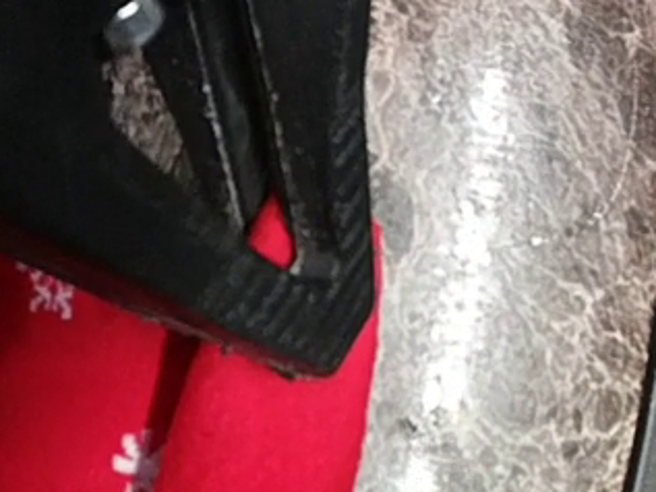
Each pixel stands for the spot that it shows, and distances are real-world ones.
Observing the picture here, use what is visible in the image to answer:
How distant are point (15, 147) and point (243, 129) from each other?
4.2 centimetres

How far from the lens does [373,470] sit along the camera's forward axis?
4.55 inches

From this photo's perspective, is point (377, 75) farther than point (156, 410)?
Yes

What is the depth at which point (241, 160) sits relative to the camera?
8.2 centimetres

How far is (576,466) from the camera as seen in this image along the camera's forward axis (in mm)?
121

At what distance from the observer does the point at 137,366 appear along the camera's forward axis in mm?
107

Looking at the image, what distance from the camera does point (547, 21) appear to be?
5.41 inches

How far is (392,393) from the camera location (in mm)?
118

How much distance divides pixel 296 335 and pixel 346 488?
28mm

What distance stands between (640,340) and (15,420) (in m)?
0.111

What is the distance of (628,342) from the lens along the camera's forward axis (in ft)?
0.415

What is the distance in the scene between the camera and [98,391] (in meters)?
0.105

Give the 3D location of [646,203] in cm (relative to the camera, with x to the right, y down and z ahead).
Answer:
(6.4, -0.7, 13.3)

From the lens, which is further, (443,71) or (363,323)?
(443,71)

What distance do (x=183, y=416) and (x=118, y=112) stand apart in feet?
0.183

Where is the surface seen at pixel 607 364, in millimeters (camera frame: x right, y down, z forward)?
(52, 23, 125)

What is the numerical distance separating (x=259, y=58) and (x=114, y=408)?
6.1 cm

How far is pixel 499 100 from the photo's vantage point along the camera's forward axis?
0.433ft

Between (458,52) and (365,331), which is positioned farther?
(458,52)

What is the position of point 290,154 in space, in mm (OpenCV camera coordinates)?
(-4, -10, 79)

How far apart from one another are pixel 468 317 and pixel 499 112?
0.129 ft
